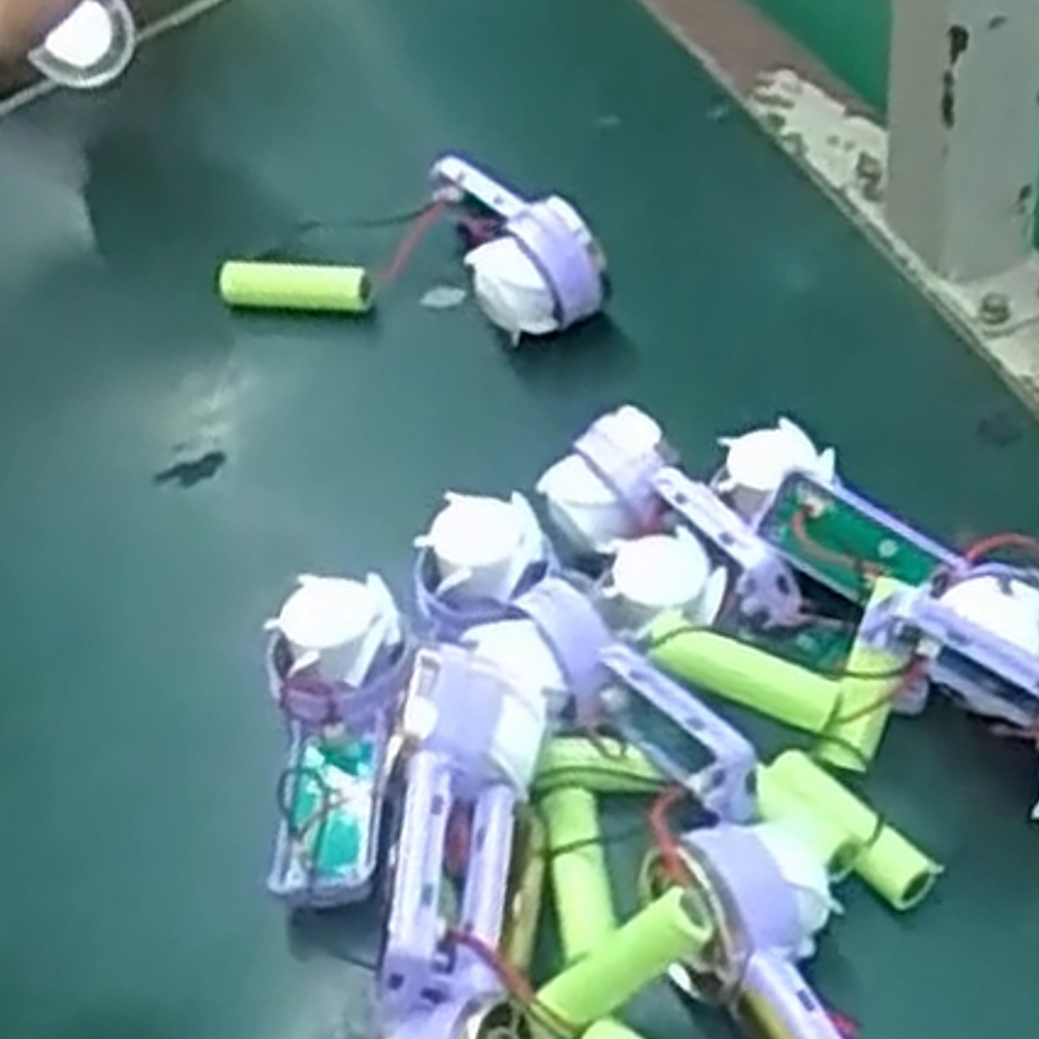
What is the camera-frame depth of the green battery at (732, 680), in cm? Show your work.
Opposite edges: (646, 639), (841, 714)
Real size across the view ≈ 5.3 cm
Size in pixels = √((841 - 646)² + (714 - 639)²) = 209 px
Focal length ≈ 1740 px
Depth = focal length × real size / size in pixels = 1740 × 5.3 / 209 = 44.1 cm
